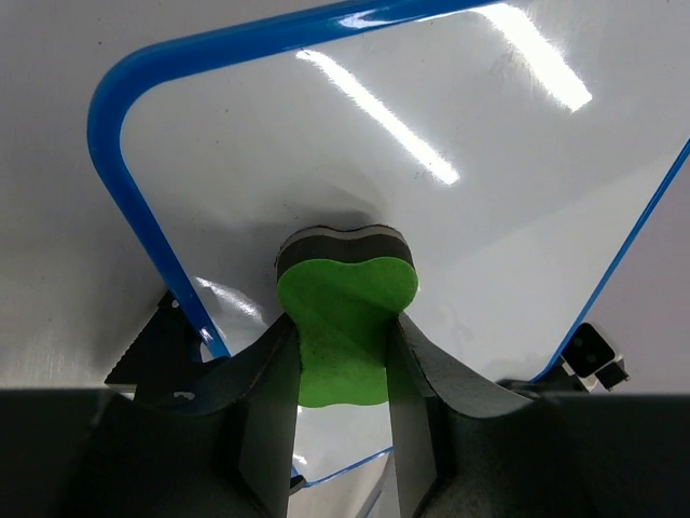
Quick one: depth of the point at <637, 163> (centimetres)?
16.8 cm
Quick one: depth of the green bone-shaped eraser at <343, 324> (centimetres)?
12.7 cm
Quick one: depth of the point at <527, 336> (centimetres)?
24.6 cm
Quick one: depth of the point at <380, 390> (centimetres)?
14.8 cm
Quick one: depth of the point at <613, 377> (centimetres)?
38.9 cm
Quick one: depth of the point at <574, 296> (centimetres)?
23.3 cm
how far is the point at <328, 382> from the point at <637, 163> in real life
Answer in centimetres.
14.9 cm
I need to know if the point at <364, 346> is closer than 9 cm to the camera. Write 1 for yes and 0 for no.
0
